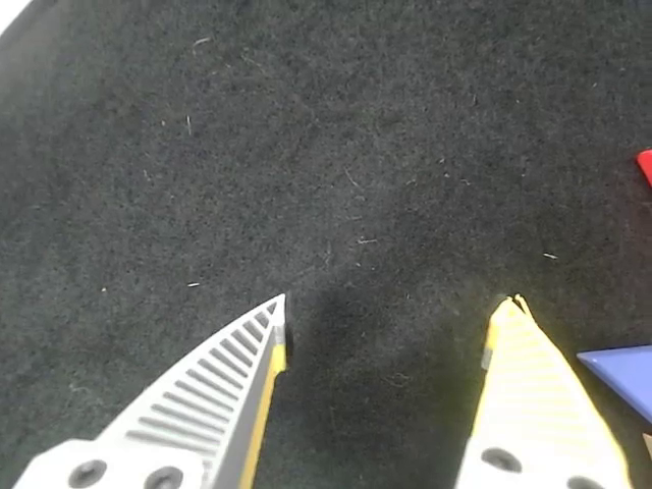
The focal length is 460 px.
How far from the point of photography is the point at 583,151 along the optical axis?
153 millimetres

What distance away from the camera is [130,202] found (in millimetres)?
146

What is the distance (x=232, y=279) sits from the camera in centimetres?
14.5

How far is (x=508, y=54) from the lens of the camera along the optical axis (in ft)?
0.51

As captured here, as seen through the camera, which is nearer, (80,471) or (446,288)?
(80,471)

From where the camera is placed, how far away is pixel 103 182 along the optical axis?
14.6cm

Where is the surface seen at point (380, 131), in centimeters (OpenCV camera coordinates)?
(2.1, -3.5, 15.0)

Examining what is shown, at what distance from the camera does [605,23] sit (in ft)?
0.52

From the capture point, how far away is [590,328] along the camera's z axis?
15.0 cm

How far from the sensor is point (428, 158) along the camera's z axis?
150mm

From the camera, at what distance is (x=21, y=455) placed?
139 millimetres

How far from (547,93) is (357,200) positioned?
7.3cm

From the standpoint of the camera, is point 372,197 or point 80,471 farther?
point 372,197

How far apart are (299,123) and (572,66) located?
9.3cm

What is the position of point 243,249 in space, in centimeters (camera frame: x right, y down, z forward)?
(-2.2, 0.3, 14.6)

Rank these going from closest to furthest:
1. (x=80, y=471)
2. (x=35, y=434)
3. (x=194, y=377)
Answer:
(x=80, y=471) < (x=194, y=377) < (x=35, y=434)

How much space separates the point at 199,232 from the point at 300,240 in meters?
0.03

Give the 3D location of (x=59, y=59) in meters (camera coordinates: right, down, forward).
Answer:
(-0.081, -0.057, 0.147)

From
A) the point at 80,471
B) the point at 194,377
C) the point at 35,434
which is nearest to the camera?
the point at 80,471

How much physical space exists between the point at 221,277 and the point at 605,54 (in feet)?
0.48

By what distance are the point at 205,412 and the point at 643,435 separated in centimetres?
14.4

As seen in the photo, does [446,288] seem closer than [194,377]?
No

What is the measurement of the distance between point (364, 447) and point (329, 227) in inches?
2.71
